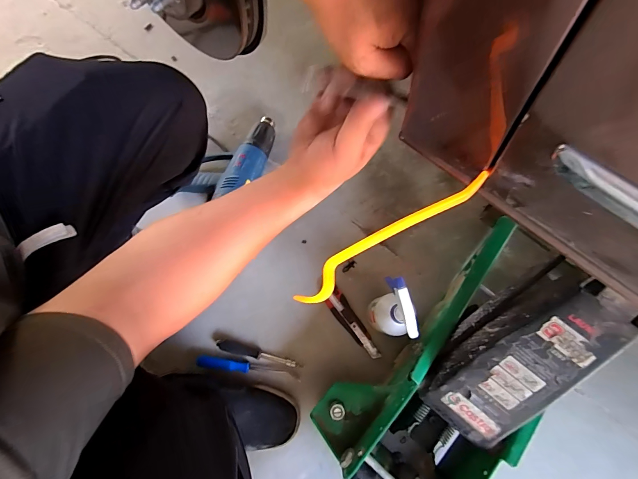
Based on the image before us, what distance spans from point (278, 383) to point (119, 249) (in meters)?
0.433

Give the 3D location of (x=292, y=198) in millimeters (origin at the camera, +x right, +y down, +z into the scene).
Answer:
(-29, -44, 354)

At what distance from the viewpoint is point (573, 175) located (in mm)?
191

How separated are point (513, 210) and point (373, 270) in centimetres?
45.0

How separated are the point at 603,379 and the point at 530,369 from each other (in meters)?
0.403

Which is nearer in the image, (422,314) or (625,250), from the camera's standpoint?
(625,250)

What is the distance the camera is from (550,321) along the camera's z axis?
0.422m

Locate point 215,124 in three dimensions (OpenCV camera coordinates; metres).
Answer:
(-0.260, -0.290, 0.821)

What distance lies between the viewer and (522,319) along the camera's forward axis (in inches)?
17.50

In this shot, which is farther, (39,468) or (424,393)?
(424,393)

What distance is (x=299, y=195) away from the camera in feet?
1.159

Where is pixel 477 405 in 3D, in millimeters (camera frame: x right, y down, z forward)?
(238, 249, 488)

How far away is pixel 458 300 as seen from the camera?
1.890 ft

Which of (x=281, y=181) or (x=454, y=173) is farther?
(x=281, y=181)

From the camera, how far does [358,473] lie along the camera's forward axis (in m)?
0.491

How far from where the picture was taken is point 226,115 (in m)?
0.822

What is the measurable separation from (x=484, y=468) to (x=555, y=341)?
9.31 inches

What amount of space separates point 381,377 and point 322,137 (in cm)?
50.7

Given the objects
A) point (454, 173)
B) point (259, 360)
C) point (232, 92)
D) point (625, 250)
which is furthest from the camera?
point (232, 92)

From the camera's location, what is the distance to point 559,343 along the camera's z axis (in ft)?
1.386

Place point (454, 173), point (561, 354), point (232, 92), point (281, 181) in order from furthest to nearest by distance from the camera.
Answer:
point (232, 92)
point (561, 354)
point (281, 181)
point (454, 173)

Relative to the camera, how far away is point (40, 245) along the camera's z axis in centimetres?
34.9

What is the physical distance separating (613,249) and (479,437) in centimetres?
40.2
